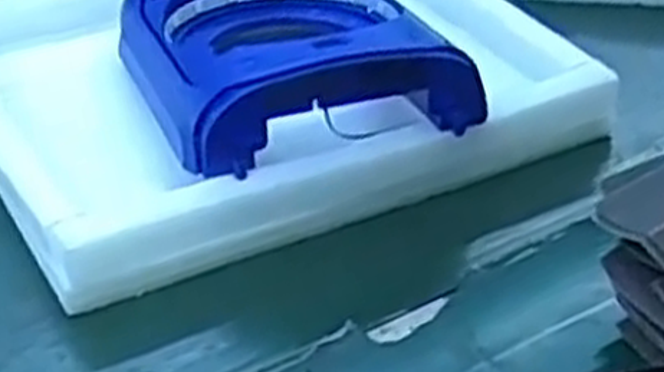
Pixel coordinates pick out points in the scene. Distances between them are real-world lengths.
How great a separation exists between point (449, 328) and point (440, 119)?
127 millimetres

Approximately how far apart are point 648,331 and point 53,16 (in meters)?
0.424

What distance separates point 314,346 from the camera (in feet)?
1.703

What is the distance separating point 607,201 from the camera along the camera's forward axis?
0.523 m

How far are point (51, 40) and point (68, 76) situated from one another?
0.132 ft

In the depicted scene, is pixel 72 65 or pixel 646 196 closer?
pixel 646 196

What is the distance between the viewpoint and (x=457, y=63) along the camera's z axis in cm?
59.8

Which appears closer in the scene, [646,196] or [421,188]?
[646,196]

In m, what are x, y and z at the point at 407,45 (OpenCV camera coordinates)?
(0.041, -0.077, 0.608)

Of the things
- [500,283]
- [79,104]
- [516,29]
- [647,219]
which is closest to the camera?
[647,219]

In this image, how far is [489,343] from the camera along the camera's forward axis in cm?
52.6

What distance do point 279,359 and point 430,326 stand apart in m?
0.075

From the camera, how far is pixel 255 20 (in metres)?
0.674

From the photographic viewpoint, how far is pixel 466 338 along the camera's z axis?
0.528 m

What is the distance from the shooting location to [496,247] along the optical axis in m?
0.581

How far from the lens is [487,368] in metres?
0.512

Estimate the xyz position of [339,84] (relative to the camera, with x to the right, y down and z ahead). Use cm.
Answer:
(0.4, -5.7, 62.2)

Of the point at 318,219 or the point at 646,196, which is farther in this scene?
the point at 318,219

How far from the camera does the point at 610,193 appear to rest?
0.527 meters

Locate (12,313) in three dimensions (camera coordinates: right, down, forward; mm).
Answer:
(-158, 63, 541)

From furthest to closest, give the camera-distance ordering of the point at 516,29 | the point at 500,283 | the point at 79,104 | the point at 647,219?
the point at 516,29 > the point at 79,104 > the point at 500,283 > the point at 647,219

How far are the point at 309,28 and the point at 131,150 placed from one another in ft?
0.451

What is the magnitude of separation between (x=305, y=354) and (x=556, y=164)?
232mm
